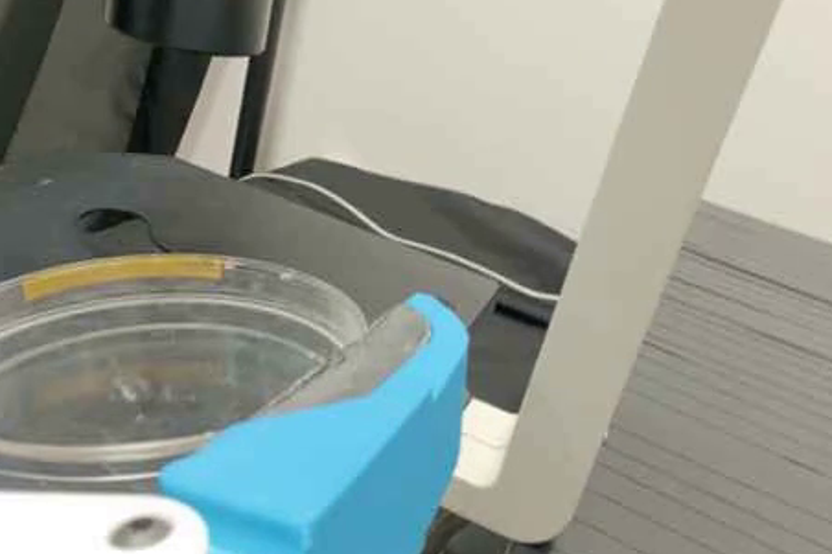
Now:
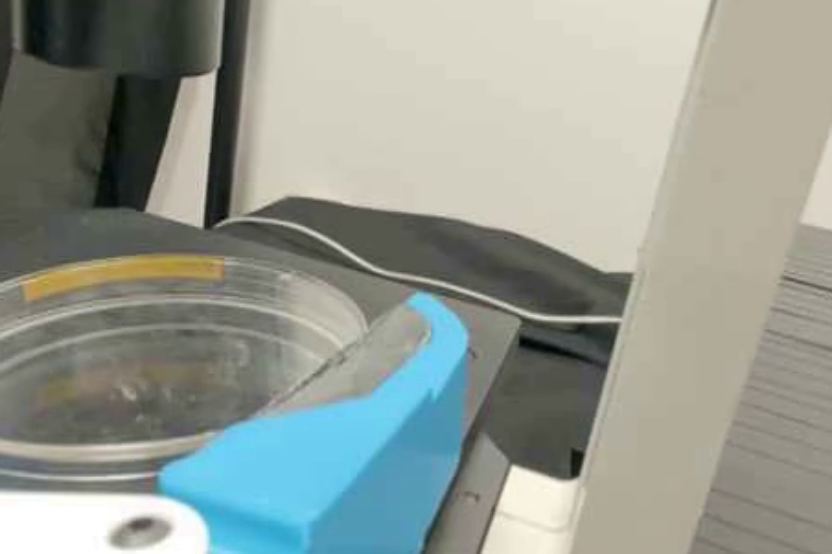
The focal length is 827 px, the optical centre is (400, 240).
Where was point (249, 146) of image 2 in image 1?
[278, 105]
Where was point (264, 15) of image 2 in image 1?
out of view
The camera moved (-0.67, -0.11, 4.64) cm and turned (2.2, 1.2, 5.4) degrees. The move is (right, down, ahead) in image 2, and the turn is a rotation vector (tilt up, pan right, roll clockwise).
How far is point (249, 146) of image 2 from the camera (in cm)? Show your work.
In image 1: (278, 105)
Lens distortion: small
Without the rotation = (278, 105) rotated by (-2.2, -1.2, -5.4) degrees = (250, 150)
Parallax in y = 150 - 146 = 4 px, too small to triangulate
Depth by eye ~ 91.5 cm
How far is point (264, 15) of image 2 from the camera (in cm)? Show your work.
In image 1: out of view, so can't triangulate
Depth by eye ~ 85.9 cm
